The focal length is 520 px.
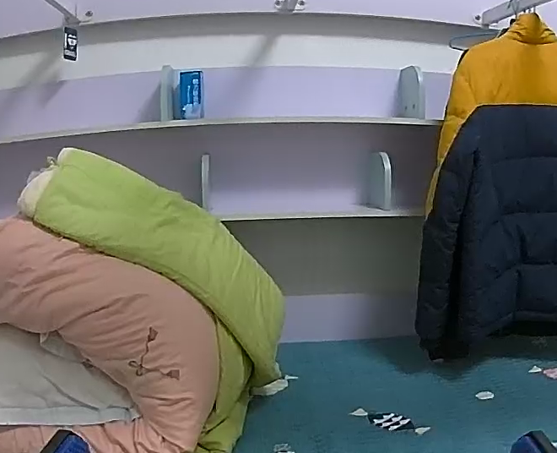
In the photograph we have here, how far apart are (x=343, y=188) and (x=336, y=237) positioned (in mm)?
148

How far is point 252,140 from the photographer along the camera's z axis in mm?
1375

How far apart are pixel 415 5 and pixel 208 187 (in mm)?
785

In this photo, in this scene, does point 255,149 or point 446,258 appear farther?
point 255,149

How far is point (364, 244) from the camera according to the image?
4.866 ft

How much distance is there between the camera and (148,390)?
84.1cm

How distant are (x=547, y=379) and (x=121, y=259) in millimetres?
1059

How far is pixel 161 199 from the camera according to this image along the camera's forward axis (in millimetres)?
1083

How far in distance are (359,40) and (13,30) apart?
3.276ft

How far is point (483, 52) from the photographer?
1127mm

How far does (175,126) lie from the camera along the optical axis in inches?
48.60

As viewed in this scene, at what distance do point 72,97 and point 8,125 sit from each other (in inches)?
8.33

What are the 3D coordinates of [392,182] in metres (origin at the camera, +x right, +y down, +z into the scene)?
(0.311, -0.126, 1.403)

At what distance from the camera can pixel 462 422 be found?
39.63 inches

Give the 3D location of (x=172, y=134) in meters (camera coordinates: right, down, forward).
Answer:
(-0.282, -0.248, 1.353)

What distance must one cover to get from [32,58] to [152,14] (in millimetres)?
377

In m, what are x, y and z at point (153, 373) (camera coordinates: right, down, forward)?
(-0.217, 0.246, 0.843)

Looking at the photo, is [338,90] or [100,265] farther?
[338,90]

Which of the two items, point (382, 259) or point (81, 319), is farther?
point (382, 259)

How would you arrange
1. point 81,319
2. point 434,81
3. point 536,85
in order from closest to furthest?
point 81,319, point 536,85, point 434,81

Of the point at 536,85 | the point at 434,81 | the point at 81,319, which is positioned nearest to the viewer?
the point at 81,319

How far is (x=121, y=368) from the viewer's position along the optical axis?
0.849 metres

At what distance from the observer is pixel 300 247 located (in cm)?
147.1
